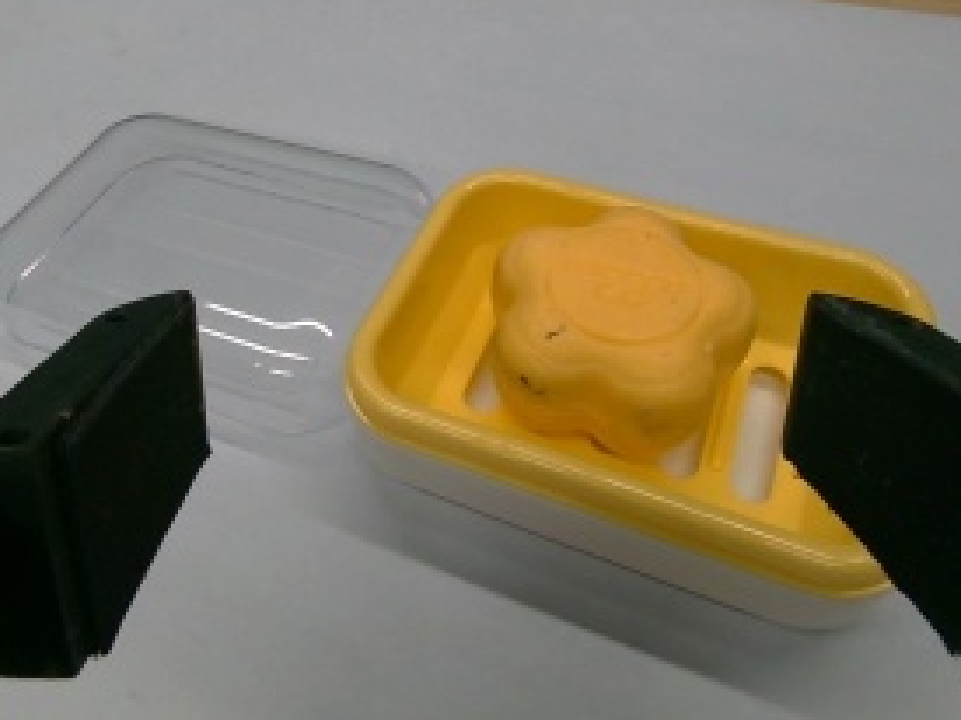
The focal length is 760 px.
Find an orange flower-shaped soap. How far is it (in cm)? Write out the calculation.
Location: (623, 337)
Edges: (493, 290), (734, 364)
Apparent size = √((734 − 493)² + (364 − 290)²) = 252 px
Real size ≈ 5.9 cm
Depth = focal length × real size / apparent size = 760 × 5.9 / 252 = 17.8 cm
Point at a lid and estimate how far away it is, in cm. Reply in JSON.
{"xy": [263, 225], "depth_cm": 26.5}
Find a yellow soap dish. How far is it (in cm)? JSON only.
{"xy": [725, 529], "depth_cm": 15.0}
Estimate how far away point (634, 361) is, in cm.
16.5
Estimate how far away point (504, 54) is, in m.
0.325
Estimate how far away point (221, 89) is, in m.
0.320
